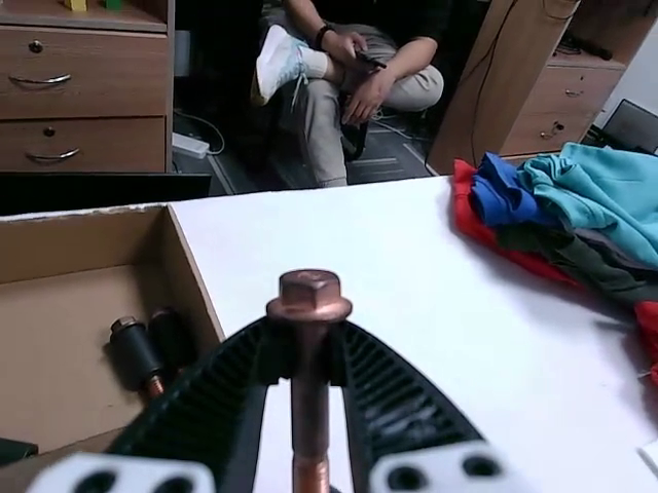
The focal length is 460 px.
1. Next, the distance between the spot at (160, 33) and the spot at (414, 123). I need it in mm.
1811 millimeters
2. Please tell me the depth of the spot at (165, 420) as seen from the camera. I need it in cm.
8.9 centimeters
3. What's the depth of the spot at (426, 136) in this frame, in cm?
249.6 centimeters
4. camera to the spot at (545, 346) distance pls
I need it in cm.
38.2 centimeters
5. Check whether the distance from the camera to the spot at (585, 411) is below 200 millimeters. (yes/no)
no
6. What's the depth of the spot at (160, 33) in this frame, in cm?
96.9 centimeters
